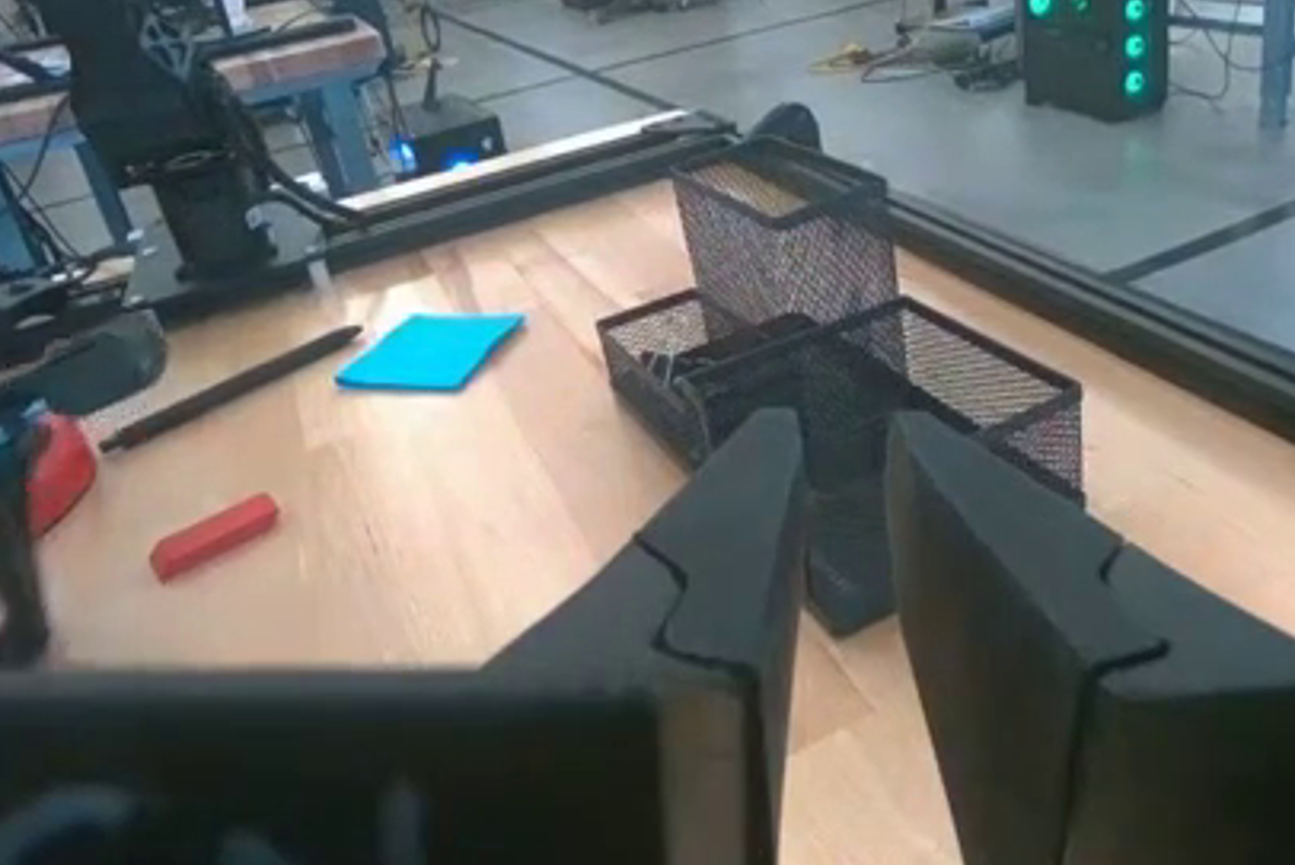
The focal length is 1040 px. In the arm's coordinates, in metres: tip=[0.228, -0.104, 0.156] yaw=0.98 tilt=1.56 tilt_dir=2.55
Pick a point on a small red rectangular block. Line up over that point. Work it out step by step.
Small red rectangular block: at (244, 521)
Spot straight below the gripper: below the picture
Gap right in the picture ≈ -0.251 m
Gap up in the picture ≈ 0.274 m
Picture right, in the arm's axes = (cos(yaw), sin(yaw)) = (cos(0.98), sin(0.98)) = (0.557, 0.830)
Picture up, in the arm's axes = (-sin(yaw), cos(yaw)) = (-0.830, 0.557)
Move = gap right * picture right + gap up * picture up = -0.251 * (0.557, 0.830) + 0.274 * (-0.830, 0.557) = (-0.367, -0.056) m
Goal = tip + move = (0.228, -0.104) + (-0.367, -0.056) = (-0.139, -0.160) m
Distance to move = sqrt((-0.367)^2 + (-0.056)^2) = 0.371 m
Already lined up (within 0.02 m)? 0.371 >= 0.02, so no
